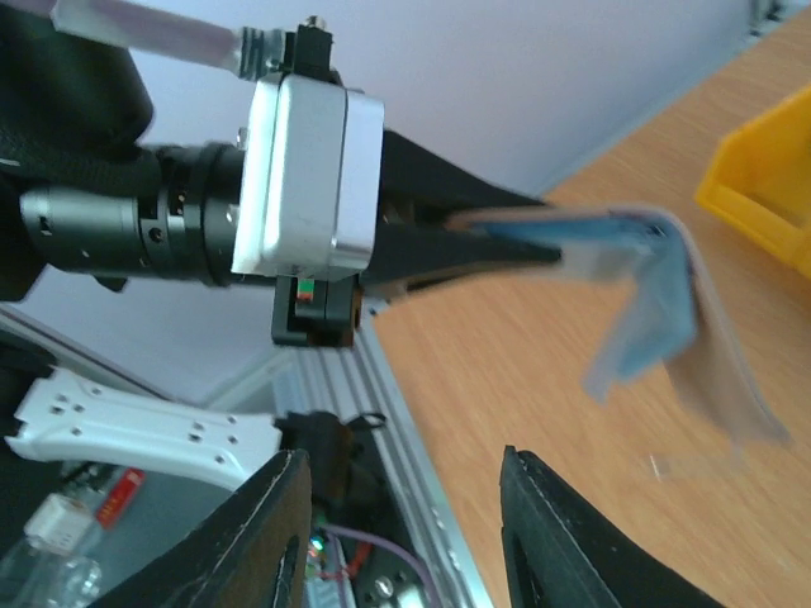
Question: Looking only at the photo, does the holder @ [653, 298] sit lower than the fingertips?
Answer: no

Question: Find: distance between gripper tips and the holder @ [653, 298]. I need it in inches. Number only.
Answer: 5.0

